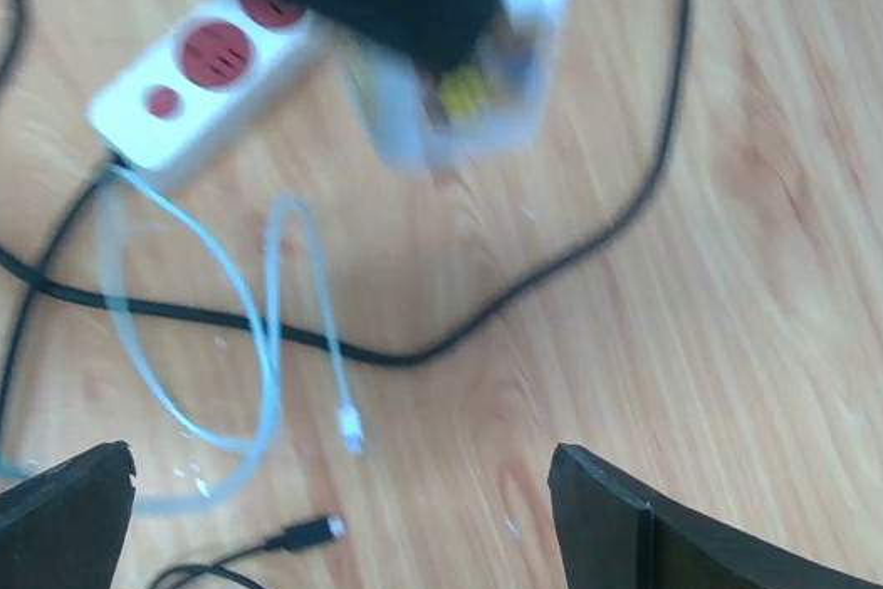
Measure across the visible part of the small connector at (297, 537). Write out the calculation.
True span ≈ 3.9 cm
Edges: (265, 547), (344, 523)
Apparent span = √((344 − 265)² + (547 − 523)²) = 83 px
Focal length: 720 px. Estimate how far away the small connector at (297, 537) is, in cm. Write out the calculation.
Depth = focal length × true span / apparent span = 720 × 3.9 / 83 = 33.8 cm
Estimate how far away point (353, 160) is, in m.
0.378
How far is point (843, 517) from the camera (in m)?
0.377
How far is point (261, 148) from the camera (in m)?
0.373
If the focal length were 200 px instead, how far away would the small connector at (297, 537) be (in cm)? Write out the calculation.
Depth = focal length × true span / apparent span = 200 × 3.9 / 83 = 9.4 cm
